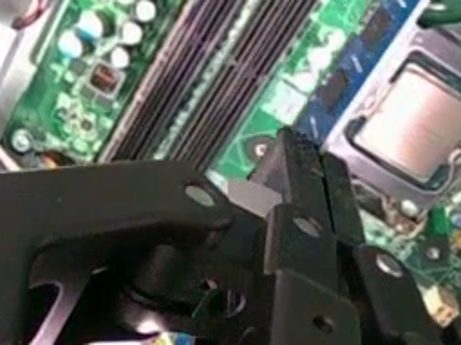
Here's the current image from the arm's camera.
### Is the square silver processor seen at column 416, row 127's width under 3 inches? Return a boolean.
True

